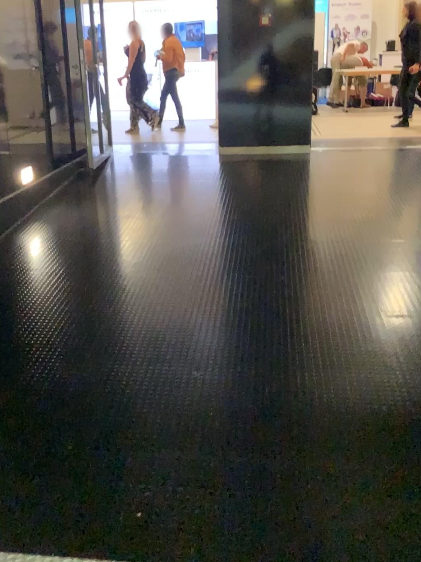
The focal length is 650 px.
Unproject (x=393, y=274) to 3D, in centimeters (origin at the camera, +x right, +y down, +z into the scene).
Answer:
(115, -5, 416)

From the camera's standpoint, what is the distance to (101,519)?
221 centimetres

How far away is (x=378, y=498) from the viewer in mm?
2298

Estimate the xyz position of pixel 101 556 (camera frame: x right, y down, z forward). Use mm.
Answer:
(-337, 852, 2056)

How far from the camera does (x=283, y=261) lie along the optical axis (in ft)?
14.4

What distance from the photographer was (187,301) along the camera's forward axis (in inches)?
151

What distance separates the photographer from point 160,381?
9.88ft

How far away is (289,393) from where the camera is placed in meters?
2.90

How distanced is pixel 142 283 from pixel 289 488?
204 cm

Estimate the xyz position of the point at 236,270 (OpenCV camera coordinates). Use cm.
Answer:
(17, -7, 425)

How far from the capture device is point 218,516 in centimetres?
222

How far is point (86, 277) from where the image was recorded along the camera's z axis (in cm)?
424

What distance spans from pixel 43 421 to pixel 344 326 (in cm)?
163

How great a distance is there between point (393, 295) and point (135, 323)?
4.94ft

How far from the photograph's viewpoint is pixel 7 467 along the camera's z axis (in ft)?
8.08

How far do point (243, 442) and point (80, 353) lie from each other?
3.50 feet
